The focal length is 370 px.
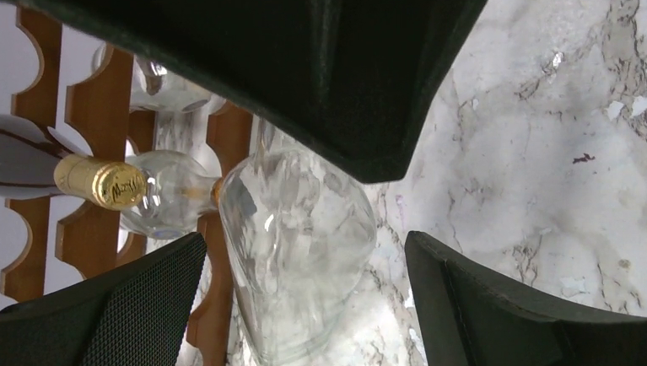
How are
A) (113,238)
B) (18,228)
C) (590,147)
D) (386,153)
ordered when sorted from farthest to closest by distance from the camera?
(18,228)
(113,238)
(590,147)
(386,153)

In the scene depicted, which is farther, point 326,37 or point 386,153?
point 386,153

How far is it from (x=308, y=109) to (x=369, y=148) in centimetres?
1.9

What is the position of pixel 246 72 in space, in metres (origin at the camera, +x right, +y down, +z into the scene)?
(-0.013, -0.019, 0.062)

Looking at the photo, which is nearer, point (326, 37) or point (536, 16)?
point (326, 37)

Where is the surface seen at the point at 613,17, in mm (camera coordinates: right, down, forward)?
(142, -81, 180)

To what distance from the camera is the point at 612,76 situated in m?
0.179

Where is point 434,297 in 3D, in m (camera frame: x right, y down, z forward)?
(0.035, 0.036, 0.114)

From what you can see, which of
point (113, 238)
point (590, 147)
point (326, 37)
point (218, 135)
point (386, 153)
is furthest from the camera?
point (218, 135)

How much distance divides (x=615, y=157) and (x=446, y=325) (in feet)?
0.457

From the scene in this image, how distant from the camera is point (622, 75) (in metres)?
0.177

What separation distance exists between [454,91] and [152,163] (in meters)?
0.205

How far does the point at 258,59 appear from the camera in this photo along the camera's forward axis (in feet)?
0.202

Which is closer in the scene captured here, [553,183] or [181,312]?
[181,312]

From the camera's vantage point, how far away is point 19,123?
297 millimetres

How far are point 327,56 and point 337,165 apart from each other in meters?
0.029

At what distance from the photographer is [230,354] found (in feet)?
1.200

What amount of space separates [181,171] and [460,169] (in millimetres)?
193

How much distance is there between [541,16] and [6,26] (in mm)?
643

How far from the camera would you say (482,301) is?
8.1 centimetres

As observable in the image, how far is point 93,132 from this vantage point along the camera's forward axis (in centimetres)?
25.2

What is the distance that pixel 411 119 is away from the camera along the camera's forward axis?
8.0 cm

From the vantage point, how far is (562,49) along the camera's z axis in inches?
7.60
